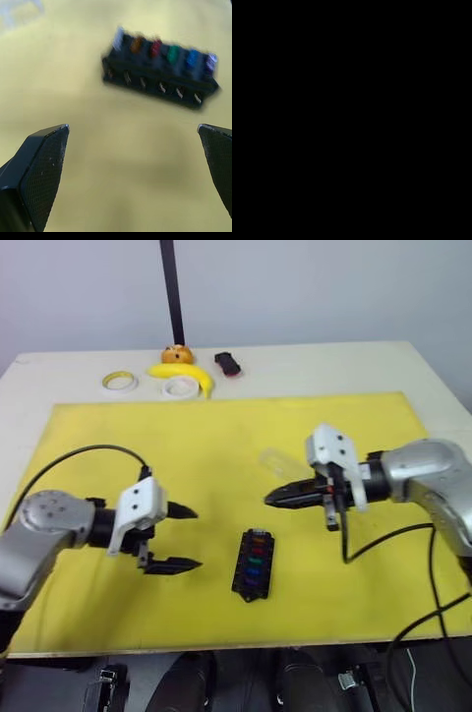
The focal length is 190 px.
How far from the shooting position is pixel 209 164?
0.302ft

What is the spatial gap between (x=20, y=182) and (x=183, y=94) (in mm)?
151

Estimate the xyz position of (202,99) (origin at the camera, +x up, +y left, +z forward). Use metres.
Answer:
(0.015, -0.077, 0.169)

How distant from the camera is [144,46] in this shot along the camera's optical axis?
0.177 m

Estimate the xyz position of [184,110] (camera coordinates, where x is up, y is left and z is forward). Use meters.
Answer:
(0.005, -0.064, 0.179)

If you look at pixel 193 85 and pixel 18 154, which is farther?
pixel 193 85

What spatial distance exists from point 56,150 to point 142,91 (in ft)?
0.382

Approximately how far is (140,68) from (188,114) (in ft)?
0.199

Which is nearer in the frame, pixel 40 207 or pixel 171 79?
pixel 40 207

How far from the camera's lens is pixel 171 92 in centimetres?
17.4

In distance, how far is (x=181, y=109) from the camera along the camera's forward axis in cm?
18.0

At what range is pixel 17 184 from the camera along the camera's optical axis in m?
0.055

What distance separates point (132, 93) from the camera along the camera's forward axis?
18.8 cm

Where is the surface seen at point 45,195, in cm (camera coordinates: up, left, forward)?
(-2.9, 2.6, 6.9)

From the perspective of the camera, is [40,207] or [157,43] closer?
[40,207]

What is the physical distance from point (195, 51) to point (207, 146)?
0.357 feet

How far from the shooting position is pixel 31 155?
0.209ft

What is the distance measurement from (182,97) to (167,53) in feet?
0.135

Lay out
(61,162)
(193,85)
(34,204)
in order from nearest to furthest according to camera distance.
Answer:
(34,204), (61,162), (193,85)

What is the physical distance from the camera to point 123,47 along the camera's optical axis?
0.177 metres

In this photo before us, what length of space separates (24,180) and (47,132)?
0.092 ft

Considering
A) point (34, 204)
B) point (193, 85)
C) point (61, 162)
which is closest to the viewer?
point (34, 204)

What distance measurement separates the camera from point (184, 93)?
171 mm
